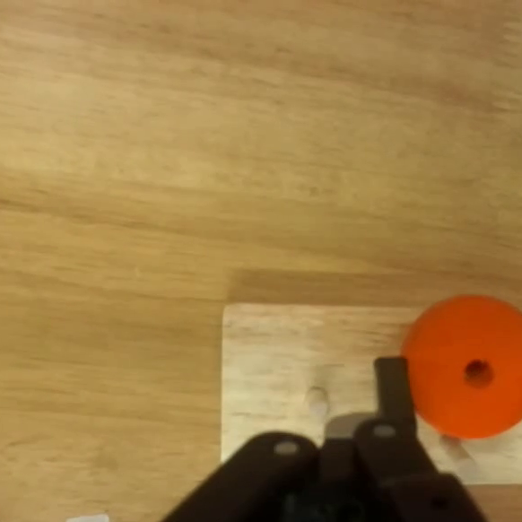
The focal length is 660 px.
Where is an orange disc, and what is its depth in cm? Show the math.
Location: (474, 346)
Edges: (460, 296), (492, 435)
Size in pixels = √((492 - 460)² + (435 - 296)²) = 143 px
True size ≈ 3.6 cm
Distance = focal length × true size / size in pixels = 660 × 3.6 / 143 = 16.6 cm
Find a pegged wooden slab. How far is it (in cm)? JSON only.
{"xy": [299, 348], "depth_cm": 18.6}
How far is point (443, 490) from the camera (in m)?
0.100
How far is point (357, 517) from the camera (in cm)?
12.0
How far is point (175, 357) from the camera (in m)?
0.195
